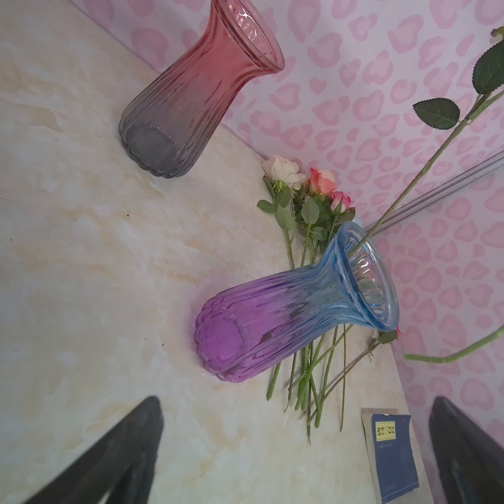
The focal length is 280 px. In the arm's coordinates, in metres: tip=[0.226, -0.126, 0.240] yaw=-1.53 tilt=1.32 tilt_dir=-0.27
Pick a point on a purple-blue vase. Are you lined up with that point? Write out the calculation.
Purple-blue vase: at (257, 322)
Where the gripper would land, going straight down: (46, 472)
Error right in the image: about 0.103 m
Error up in the image: about 0.118 m
Image right, in the arm's axes = (cos(yaw), sin(yaw)) = (cos(-1.53), sin(-1.53)) = (0.041, -0.999)
Image up, in the arm's axes = (-sin(yaw), cos(yaw)) = (0.999, 0.041)
Move = error right * image right + error up * image up = 0.103 * (0.041, -0.999) + 0.118 * (0.999, 0.041) = (0.122, -0.098) m
New position = tip + move = (0.226, -0.126) + (0.122, -0.098) = (0.348, -0.224) m
Length of the move = sqrt(0.122^2 + (-0.098)^2) = 0.156 m
Lined up (within 0.02 m)? 0.156 >= 0.02, so no
